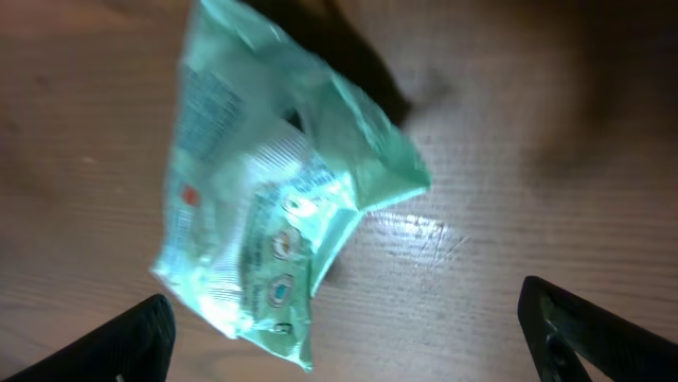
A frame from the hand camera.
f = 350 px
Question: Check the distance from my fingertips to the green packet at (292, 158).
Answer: 4.5 centimetres

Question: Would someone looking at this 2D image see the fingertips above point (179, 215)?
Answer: no

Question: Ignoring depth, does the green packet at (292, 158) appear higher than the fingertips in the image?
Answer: yes

